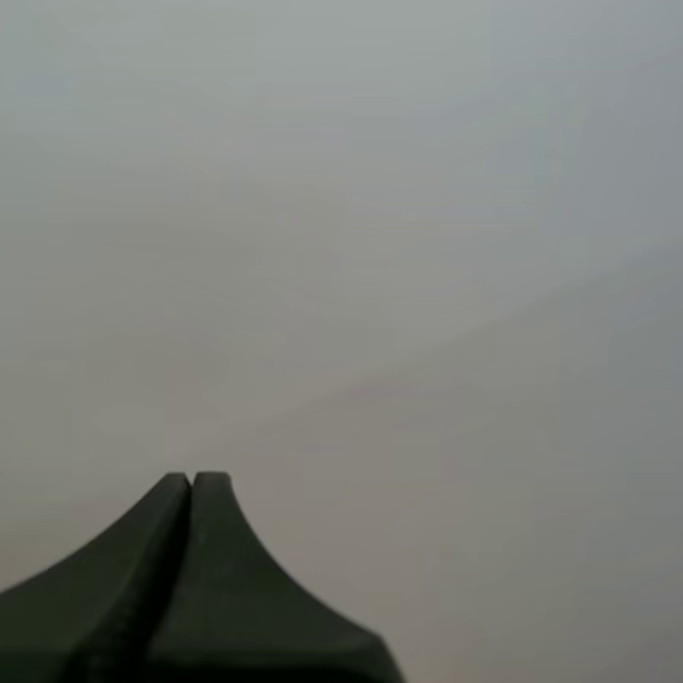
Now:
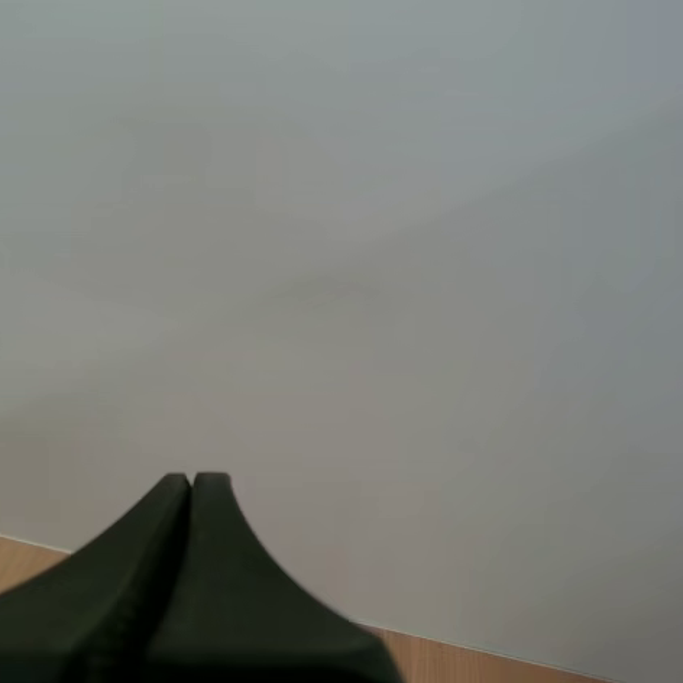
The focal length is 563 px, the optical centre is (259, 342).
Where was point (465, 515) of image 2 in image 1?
[438, 637]
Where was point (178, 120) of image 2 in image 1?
[183, 284]
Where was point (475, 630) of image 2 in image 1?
out of view
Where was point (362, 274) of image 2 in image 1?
[336, 411]
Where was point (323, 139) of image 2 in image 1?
[302, 302]
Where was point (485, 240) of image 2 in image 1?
[439, 386]
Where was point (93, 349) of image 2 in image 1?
[93, 473]
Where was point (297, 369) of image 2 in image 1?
[279, 494]
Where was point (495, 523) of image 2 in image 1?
[467, 644]
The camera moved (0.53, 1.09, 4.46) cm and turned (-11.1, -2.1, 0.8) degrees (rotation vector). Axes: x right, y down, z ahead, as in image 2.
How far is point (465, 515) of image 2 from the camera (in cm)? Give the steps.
In image 1: (438, 637)
Lens distortion: small
With the camera's turn undone = (438, 637) rotated by (11.1, 2.1, -0.8) degrees = (450, 509)
Disparity in x = 450 - 465 = -15 px
Pixels from centre = 450 - 259 = 191 px
Depth = (focal length · move right - pixels from centre · move ahead) / disparity = (563 · 0.53 - 191 · 4.46) / (-15) = (298.39 - 851.86) / (-15) = -553.47 / (-15) = 36.9 cm
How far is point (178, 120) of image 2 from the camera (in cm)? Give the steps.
In image 1: (183, 284)
Lens distortion: small
With the camera's turn undone = (183, 284) rotated by (11.1, 2.1, -0.8) degrees = (200, 172)
Disparity in y = 172 - 120 = 52 px
Pixels from centre = 172 - 342 = -170 px
Depth = (focal length · move down - pixels from centre · move ahead) / disparity = (563 · 1.09 - (-170) · 4.46) / 52 = (613.67 - (-758.2)) / 52 = 1371.87 / 52 = 26.4 cm
